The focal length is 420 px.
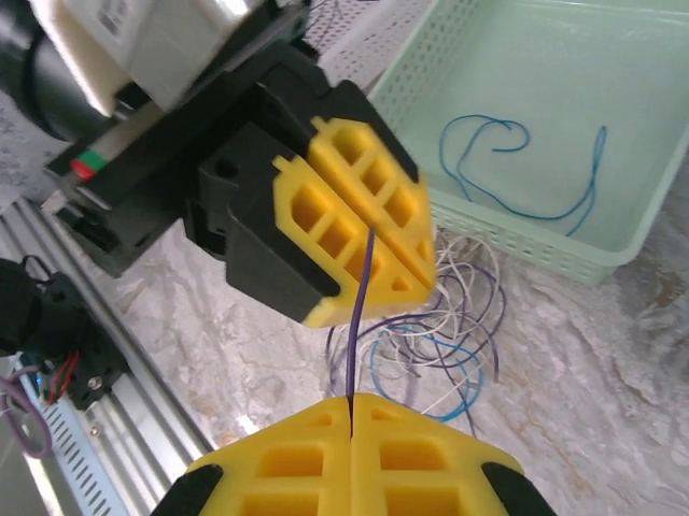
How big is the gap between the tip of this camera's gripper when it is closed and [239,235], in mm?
53

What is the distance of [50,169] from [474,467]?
0.108 meters

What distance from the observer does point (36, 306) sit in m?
0.440

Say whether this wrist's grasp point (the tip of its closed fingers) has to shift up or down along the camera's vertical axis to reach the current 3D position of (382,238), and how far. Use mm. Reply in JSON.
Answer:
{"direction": "up", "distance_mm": 42}

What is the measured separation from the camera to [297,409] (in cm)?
38.7

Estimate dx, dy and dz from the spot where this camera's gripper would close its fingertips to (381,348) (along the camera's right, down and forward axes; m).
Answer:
(0.032, 0.047, 0.291)

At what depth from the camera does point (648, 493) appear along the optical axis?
0.936 feet

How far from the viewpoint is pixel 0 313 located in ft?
1.304

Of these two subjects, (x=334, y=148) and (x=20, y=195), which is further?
(x=20, y=195)

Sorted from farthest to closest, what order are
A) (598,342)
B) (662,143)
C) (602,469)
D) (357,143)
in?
(662,143) → (598,342) → (602,469) → (357,143)

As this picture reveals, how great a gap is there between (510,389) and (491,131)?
25.8 cm

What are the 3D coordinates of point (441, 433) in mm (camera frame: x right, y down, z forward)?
(17, 30, 72)

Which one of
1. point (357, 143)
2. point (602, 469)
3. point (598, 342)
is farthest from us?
point (598, 342)

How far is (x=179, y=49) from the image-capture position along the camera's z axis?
0.274 ft

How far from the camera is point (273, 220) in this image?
107 millimetres

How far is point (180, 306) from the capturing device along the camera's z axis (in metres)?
0.478

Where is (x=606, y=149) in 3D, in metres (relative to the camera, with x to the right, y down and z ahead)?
(0.243, -0.101, 0.388)

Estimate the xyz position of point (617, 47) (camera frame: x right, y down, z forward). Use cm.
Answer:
(27.8, -21.7, 42.7)

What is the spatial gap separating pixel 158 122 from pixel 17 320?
427mm

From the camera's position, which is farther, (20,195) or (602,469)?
(20,195)

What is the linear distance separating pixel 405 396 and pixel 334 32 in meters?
0.481

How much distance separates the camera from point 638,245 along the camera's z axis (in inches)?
10.72

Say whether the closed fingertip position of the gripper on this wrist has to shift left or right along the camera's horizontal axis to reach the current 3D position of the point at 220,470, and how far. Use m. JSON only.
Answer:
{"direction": "left", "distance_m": 0.020}

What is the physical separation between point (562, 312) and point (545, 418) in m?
0.087

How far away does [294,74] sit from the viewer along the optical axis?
118mm

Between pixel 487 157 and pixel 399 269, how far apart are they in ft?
1.115

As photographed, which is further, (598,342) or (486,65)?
(486,65)
